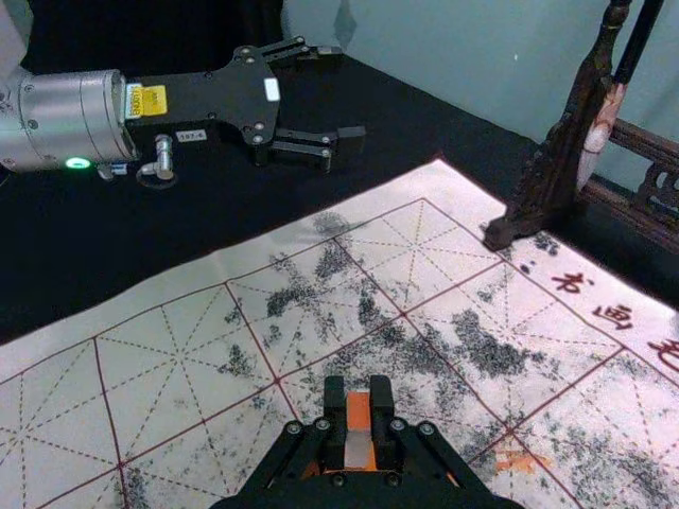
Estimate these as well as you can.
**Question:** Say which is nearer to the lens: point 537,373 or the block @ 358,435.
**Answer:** the block @ 358,435

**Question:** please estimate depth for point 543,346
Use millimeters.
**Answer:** ~269 millimeters

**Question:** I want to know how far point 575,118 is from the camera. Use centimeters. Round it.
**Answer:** ~27 centimeters

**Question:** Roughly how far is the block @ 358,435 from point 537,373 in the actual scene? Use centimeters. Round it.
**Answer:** ~16 centimeters

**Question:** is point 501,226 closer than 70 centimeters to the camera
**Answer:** yes

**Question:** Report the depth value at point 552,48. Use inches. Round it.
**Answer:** ~15 inches

